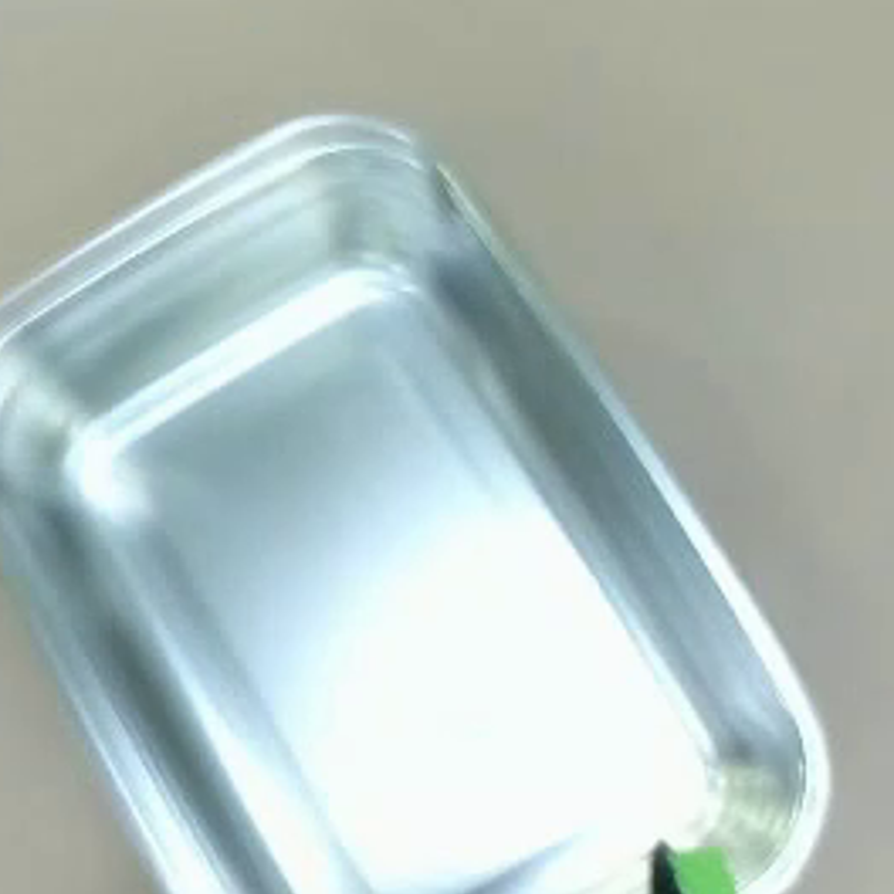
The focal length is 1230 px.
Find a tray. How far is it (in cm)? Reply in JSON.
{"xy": [404, 648], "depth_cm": 29.7}
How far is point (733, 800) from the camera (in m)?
0.267
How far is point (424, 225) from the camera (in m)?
0.286
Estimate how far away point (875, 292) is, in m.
0.293
